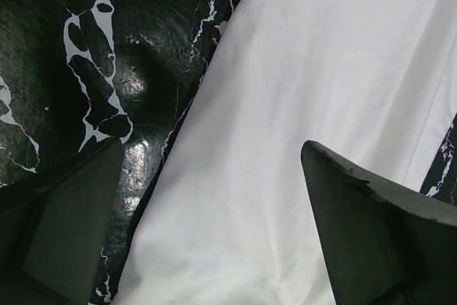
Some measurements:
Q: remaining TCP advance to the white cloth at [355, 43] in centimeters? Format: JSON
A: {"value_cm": 9.8}
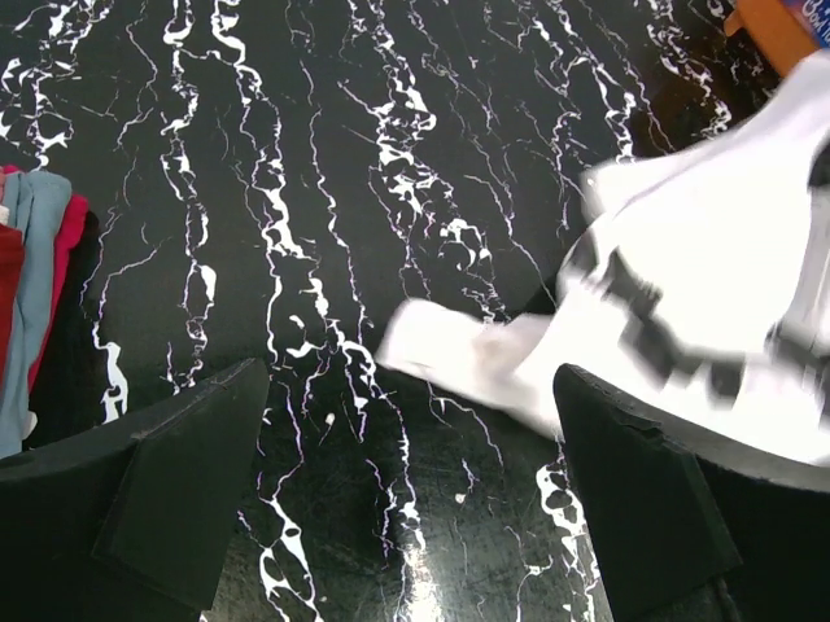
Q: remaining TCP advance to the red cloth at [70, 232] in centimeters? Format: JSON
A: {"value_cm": 16.0}
